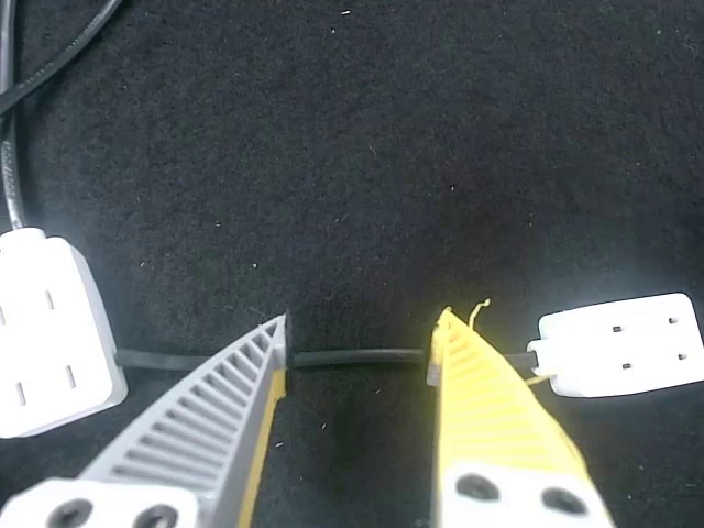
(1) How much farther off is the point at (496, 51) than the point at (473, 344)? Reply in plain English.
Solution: Relative to the camera, the point at (496, 51) is deeper than the point at (473, 344) by 3.8 in.
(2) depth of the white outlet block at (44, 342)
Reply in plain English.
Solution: The white outlet block at (44, 342) lies at roughly 5.5 in from the camera.
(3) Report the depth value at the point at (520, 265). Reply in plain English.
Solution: From where the picture was taken, the point at (520, 265) is about 7.5 in away.
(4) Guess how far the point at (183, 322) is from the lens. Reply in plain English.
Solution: The distance between the lens and the point at (183, 322) is 6.5 in.
